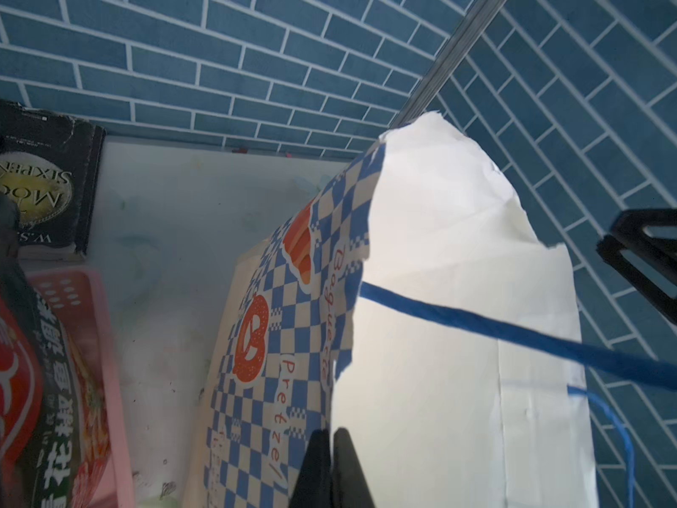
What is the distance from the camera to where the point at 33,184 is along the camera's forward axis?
0.350m

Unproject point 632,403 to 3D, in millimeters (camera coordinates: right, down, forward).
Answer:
(487, 232, 471)

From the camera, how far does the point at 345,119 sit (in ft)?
2.252

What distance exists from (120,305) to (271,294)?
310 millimetres

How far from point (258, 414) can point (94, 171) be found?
0.441m

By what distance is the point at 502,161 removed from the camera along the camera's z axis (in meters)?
0.592

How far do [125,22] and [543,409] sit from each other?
62.3 centimetres

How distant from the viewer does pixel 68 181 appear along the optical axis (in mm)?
373

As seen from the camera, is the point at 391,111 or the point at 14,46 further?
the point at 391,111

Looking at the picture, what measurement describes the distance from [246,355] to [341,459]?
104mm

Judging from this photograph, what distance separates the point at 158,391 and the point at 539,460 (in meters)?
0.391

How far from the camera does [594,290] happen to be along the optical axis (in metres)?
0.504

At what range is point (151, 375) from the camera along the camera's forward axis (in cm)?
32.9

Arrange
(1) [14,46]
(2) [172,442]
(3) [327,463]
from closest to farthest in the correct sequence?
(3) [327,463] → (2) [172,442] → (1) [14,46]

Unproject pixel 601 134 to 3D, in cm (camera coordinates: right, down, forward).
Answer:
(42.0, -17.8, 48.0)

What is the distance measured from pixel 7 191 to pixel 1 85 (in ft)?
0.487

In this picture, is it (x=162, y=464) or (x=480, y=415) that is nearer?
(x=480, y=415)

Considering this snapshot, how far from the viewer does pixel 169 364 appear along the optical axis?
1.127 ft

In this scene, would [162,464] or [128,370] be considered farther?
[128,370]

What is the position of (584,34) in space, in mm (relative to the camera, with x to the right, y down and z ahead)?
(389, -324, 484)

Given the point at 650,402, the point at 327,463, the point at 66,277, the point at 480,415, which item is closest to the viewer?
the point at 327,463

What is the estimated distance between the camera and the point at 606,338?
19.74 inches

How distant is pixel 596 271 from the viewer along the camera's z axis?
0.497 m
